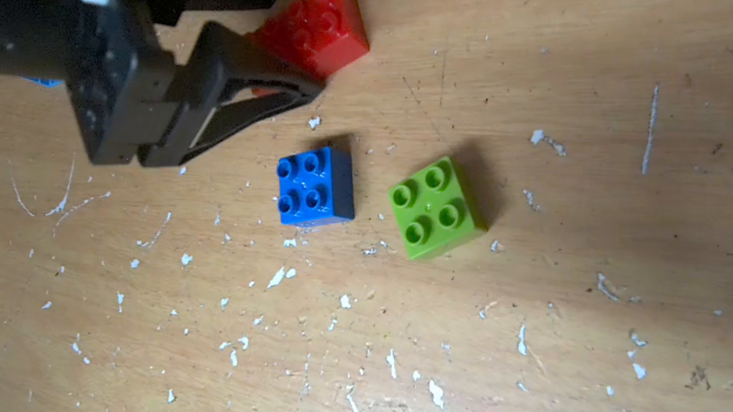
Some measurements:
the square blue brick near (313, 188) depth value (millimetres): 208
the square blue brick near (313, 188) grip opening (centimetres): 3.6
